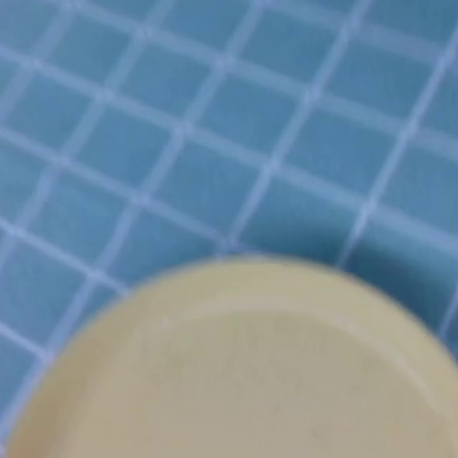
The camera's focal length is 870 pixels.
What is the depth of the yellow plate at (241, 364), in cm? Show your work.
True size ~ 15.3 cm
Edge pixels: (52, 366), (455, 366)
Apparent size = 455 - 52 = 403 px
Depth = focal length * true size / apparent size = 870 * 15.3 / 403 = 33.0 cm
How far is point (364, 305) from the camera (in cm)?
32.6
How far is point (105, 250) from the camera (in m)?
0.376
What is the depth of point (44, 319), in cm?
36.8
